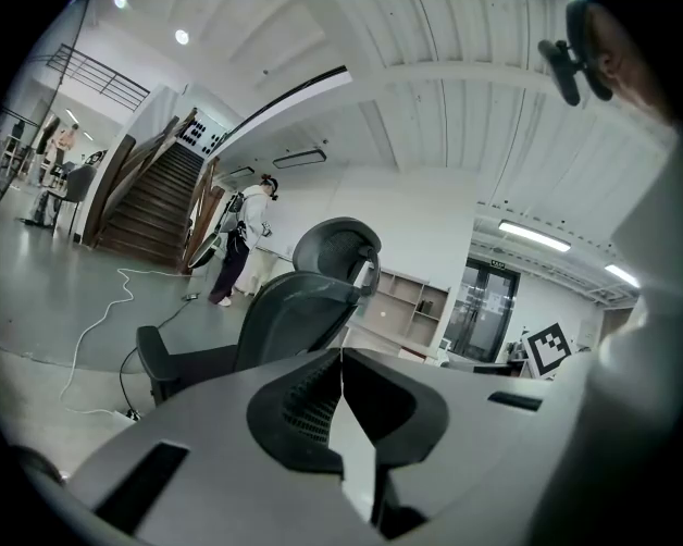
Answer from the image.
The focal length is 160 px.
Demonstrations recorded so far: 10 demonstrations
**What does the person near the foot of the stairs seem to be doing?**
Standing and using worn equipment

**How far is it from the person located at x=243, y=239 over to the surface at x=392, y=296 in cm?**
163 centimetres

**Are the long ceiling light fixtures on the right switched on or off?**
They are switched on.

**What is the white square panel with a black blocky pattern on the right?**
It is a printed fiducial marker, like the ones used for camera tracking.

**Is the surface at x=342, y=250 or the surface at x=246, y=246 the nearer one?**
The surface at x=342, y=250

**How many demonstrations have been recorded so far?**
You have recorded 10 demonstrations so far.

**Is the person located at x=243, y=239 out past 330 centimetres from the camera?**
No

